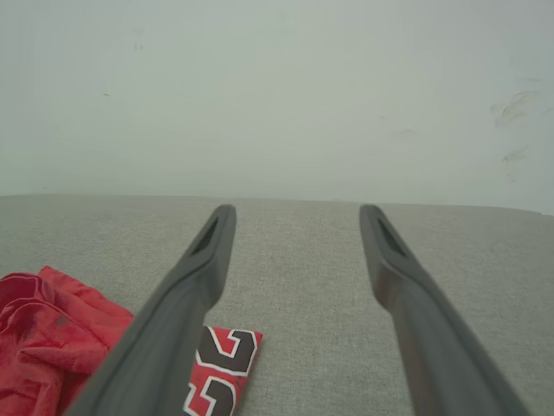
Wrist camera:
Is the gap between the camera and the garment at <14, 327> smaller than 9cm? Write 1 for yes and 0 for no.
0
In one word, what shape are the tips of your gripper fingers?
Rounded
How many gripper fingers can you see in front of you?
Two fingers
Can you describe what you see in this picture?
Grey gripper fingers reach over a grey surface with a crumpled red cloth bearing black and white numerals at the lower left, and a pale wall behind.
